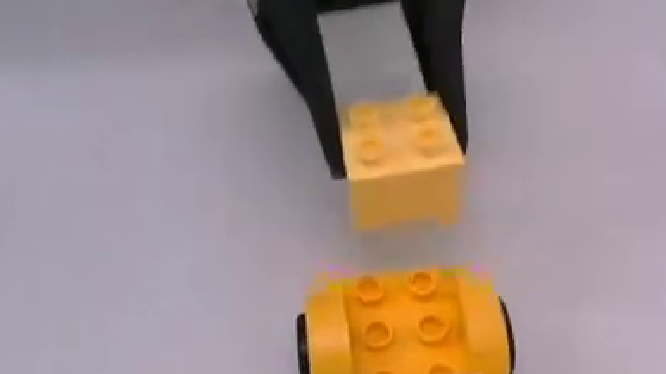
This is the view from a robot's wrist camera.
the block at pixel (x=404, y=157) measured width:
1.2 in
